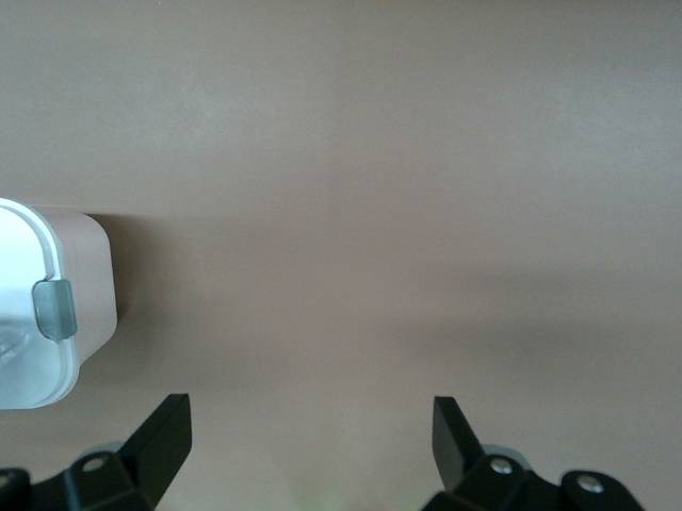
In this image, the box @ <80, 287> sits on the gripper's left.
The along-axis distance from the fingertips to the box @ <80, 287> works out to 32.4 centimetres.
